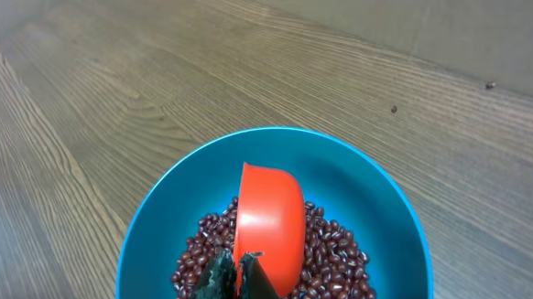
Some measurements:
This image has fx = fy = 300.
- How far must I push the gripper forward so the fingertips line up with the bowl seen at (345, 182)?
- 104 mm
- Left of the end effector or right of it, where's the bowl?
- Right
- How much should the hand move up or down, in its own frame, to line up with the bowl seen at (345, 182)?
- 23 mm down
